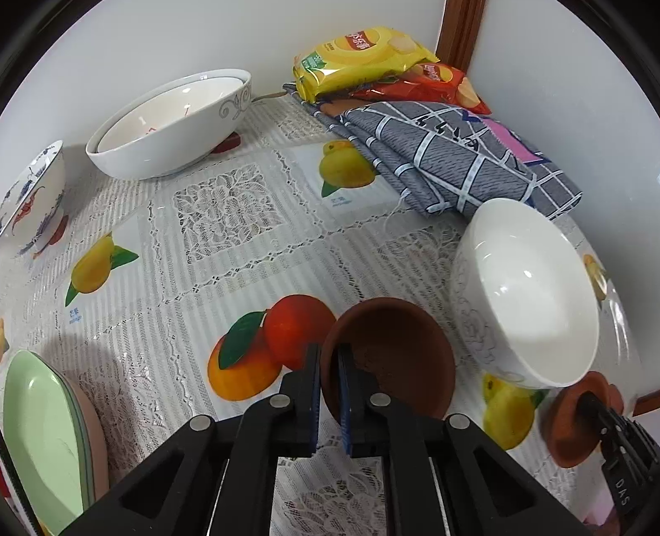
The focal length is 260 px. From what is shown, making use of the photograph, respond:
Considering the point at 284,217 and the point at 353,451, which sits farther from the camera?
the point at 284,217

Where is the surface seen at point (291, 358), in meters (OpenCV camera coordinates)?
(-0.022, 0.051, 0.136)

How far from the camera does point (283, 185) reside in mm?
206

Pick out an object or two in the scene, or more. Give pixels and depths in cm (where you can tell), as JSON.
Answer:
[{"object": "blue-and-red patterned bowl", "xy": [35, 196]}, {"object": "white bowl", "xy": [536, 296], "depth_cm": 15.9}, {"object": "folded grey checked cloth", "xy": [448, 154], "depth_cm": 16.1}, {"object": "fruit-printed lace tablecloth", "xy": [231, 263]}, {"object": "dark brown saucer", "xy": [398, 346], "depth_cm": 11.9}]

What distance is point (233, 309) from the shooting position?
14.9 cm

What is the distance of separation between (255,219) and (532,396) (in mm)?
249

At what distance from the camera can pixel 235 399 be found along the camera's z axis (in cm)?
12.1

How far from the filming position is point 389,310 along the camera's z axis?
114 mm

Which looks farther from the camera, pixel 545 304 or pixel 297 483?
pixel 545 304

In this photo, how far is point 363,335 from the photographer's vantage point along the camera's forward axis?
0.119 metres

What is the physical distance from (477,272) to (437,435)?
0.247 ft

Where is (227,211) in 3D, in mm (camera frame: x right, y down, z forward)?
(-81, -46, 189)

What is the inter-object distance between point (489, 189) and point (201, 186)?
0.229 m

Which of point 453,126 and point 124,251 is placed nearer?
point 124,251

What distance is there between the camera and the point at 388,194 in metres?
0.210

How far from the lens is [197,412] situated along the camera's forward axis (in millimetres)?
114

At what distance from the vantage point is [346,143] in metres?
0.233

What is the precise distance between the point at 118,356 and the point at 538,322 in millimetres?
320
